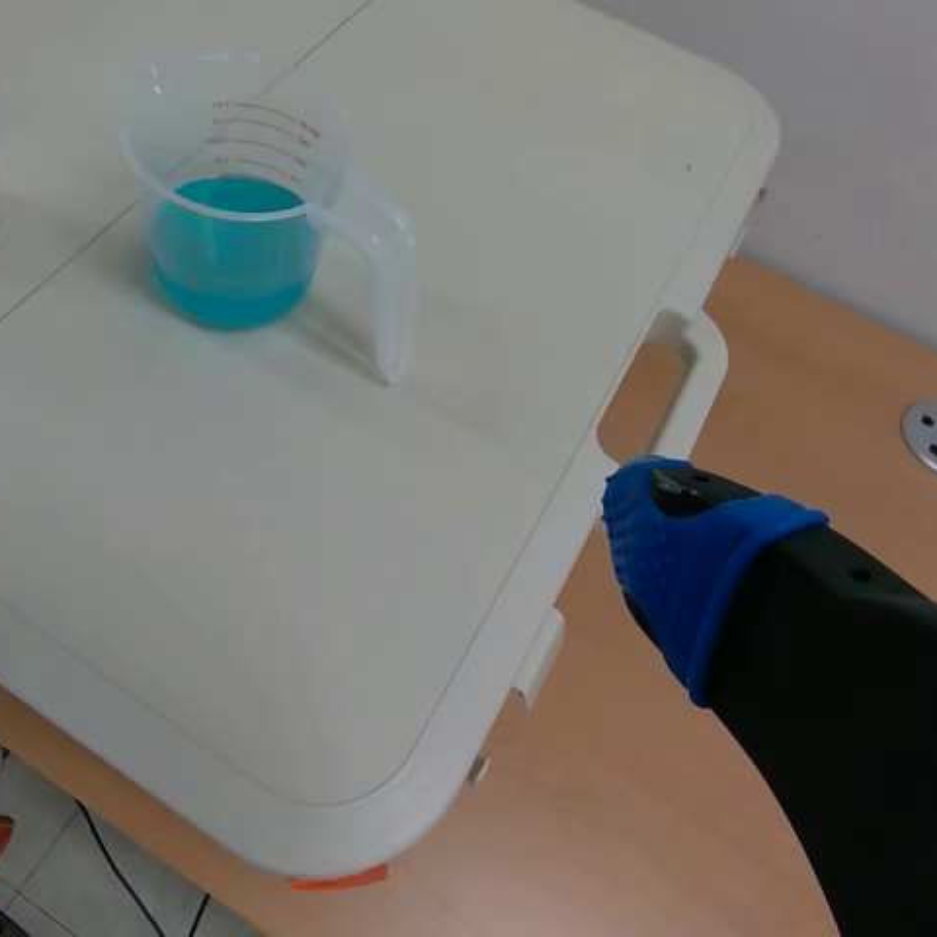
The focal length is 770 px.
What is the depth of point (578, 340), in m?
0.375
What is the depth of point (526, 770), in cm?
47.8
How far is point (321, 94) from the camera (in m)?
0.325
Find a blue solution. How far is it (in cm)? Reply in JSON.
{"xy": [233, 274], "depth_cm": 32.3}
